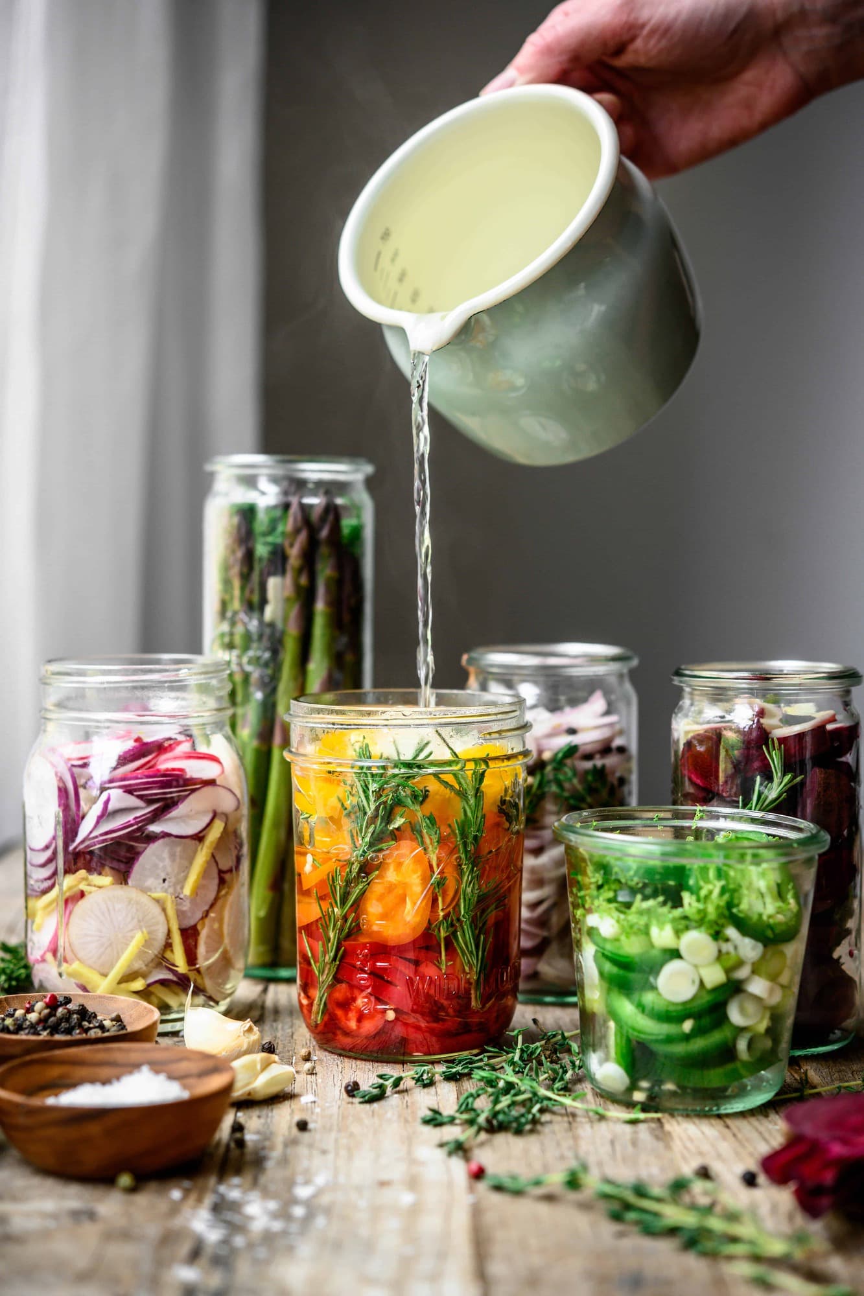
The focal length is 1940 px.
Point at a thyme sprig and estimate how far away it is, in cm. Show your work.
Location: (688, 1219)
Endpoints: (488, 1175), (851, 1295)
Size in the image = √((851 - 488)² + (1295 - 1175)²) = 382 px
Actual size ≈ 11.0 cm
Distance from the camera = focal length · actual size / size in the image = 1940 · 11.0 / 382 = 55.9 cm
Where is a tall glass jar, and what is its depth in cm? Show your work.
Location: (286, 637)
Endpoints: (266, 976), (293, 459)
Size in the image = √((293 - 266)² + (976 - 459)²) = 518 px
Actual size ≈ 20.6 cm
Distance from the camera = focal length · actual size / size in the image = 1940 · 20.6 / 518 = 77.2 cm
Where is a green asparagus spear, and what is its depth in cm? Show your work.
Location: (280, 737)
Endpoints: (261, 963), (300, 500)
Size in the image = √((300 - 261)² + (963 - 500)²) = 465 px
Actual size ≈ 18.5 cm
Distance from the camera = focal length · actual size / size in the image = 1940 · 18.5 / 465 = 77.2 cm
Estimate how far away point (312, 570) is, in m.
0.767
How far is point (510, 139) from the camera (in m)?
0.737
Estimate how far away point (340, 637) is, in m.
0.770
